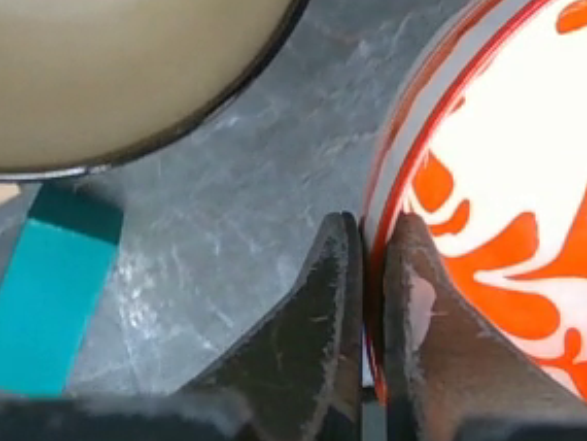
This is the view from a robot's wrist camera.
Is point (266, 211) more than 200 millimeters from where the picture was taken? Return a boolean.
True
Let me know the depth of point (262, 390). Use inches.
The depth is 3.2 inches.
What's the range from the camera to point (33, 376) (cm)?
Somewhere near 25.6 centimeters.
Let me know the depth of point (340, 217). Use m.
Maybe 0.137 meters.
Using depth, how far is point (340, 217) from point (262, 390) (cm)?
Just about 6.0 centimeters.
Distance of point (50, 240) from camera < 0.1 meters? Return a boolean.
False
